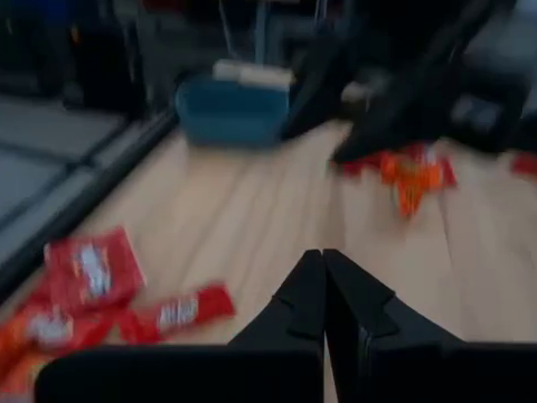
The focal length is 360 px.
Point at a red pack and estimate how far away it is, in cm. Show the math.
Location: (154, 322)
Edge pixels: (122, 335), (230, 296)
Span in pixels = sqrt((230 - 122)^2 + (335 - 296)^2) = 115 px
Real span ≈ 9.0 cm
Distance from the camera = focal length * real span / span in pixels = 360 * 9.0 / 115 = 28.2 cm
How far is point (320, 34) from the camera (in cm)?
28.0
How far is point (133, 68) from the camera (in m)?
2.222
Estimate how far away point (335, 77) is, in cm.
26.9
